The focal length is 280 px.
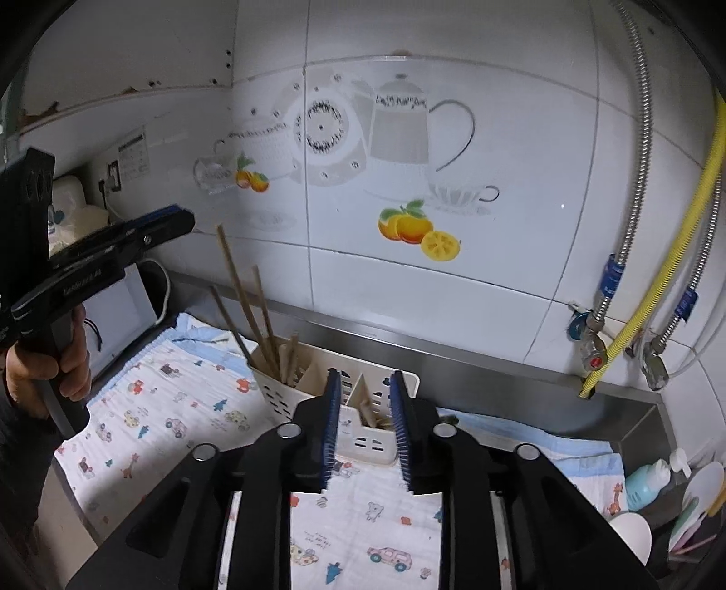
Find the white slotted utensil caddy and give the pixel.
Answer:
(291, 400)

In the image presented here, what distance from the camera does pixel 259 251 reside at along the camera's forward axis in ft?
1.363

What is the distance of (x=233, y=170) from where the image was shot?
347 mm

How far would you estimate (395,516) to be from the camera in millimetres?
279

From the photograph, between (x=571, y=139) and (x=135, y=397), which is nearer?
(x=571, y=139)

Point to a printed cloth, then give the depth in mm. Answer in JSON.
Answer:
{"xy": [182, 409], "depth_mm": 386}

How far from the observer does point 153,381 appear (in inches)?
16.65

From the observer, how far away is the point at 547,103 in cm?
17.4

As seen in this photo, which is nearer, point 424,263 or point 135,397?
point 424,263

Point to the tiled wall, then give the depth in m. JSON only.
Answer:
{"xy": [454, 282], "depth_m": 0.328}

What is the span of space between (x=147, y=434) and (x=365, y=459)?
0.367m

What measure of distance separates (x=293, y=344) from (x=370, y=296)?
0.123 metres

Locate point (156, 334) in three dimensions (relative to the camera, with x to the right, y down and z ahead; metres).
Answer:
(-0.495, 0.061, 0.537)

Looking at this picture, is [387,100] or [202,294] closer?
[387,100]

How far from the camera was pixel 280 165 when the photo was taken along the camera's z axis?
0.322 m

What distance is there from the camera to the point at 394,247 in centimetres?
33.3

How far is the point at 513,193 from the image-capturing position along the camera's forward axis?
24.4cm

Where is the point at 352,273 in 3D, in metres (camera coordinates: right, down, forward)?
(-0.013, -0.048, 0.377)

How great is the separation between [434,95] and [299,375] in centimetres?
37.6

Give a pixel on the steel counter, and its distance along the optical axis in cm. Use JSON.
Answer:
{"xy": [499, 377], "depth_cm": 34.7}

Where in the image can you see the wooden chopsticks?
[247, 309]

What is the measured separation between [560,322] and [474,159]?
0.229 m
